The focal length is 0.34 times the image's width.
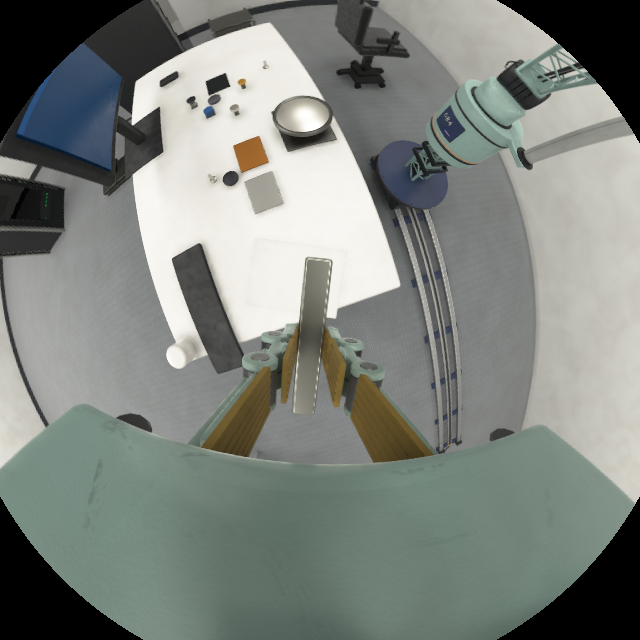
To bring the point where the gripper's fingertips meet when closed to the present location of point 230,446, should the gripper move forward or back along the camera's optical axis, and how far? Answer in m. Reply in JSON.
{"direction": "back", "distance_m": 0.135}

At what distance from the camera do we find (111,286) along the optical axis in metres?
1.312

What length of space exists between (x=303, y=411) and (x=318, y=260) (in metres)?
0.161

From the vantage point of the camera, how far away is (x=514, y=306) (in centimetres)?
155.3

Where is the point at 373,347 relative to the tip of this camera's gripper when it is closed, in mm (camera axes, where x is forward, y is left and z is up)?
(1343, -393, -172)

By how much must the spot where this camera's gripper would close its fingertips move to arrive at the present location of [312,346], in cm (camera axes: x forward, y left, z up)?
(1.6, -0.1, 0.0)

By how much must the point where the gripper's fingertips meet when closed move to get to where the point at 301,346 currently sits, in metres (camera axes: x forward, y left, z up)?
(0.016, 0.010, 0.000)

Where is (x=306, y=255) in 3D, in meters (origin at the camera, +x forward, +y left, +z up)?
(0.669, 0.042, 0.202)

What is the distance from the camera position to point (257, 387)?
0.310 feet

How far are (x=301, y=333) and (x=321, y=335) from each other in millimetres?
19

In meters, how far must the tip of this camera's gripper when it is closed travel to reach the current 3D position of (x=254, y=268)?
0.545

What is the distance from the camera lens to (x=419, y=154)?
2.816 ft

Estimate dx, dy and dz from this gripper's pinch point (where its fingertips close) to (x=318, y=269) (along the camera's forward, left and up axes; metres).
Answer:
(0.001, -0.007, 0.072)

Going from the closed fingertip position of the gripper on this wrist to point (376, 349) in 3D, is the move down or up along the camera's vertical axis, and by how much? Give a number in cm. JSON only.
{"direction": "down", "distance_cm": 18.7}

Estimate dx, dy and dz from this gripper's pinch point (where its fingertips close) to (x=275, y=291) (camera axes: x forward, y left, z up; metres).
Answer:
(0.490, 0.133, 0.117)

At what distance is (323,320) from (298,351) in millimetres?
40

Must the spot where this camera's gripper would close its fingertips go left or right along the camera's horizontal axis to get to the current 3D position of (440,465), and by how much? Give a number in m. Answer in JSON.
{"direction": "right", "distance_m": 0.028}

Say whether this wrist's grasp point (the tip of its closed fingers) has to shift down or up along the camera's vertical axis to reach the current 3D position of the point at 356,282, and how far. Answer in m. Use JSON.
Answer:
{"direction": "up", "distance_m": 0.147}

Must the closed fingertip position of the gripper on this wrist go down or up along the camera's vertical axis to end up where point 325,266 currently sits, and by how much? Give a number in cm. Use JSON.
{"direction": "up", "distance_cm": 7.5}

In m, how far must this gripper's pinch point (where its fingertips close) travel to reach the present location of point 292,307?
0.514
